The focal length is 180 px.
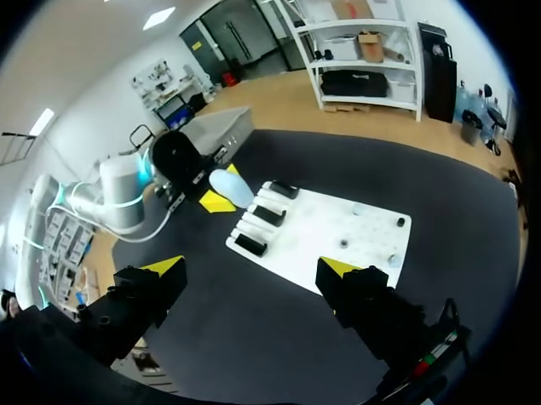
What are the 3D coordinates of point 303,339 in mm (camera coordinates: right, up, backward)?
(50, -192, -195)

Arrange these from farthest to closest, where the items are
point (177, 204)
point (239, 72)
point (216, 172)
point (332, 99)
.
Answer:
point (239, 72), point (332, 99), point (177, 204), point (216, 172)

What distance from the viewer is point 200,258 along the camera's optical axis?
1.110 feet

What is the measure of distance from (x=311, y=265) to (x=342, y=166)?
20.8cm

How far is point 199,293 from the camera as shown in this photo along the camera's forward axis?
291 mm

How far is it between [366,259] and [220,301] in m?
0.25

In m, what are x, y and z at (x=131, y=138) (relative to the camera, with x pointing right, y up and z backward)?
(-2.818, 1.309, -2.707)

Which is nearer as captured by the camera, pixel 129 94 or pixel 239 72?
pixel 129 94

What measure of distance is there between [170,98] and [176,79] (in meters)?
0.58

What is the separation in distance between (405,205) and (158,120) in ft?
13.97

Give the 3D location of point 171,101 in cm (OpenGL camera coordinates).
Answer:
(-212.9, 221.1, -305.8)

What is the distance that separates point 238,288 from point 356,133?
162.8cm

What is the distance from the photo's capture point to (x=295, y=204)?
32.8 cm

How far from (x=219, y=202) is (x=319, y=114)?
1950mm

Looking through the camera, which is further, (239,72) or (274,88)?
(239,72)

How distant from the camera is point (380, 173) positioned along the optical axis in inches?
11.75

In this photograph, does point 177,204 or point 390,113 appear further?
point 390,113

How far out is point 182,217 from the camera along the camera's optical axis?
0.43 meters

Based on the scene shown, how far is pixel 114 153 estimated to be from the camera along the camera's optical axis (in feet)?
8.31

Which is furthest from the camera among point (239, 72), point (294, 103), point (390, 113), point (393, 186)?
point (239, 72)

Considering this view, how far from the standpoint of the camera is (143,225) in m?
0.49

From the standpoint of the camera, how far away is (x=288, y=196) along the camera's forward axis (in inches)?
13.20

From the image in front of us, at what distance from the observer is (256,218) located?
342 mm
